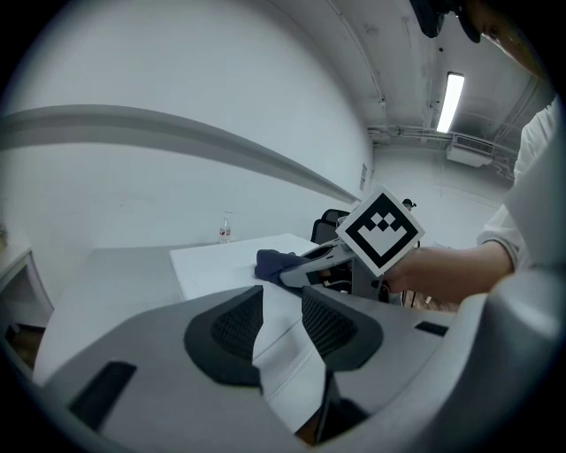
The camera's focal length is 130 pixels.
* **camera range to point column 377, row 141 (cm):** 249
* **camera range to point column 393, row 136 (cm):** 211
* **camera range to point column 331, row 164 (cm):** 144
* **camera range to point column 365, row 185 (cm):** 264
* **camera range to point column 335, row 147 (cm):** 143
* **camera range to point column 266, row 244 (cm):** 39
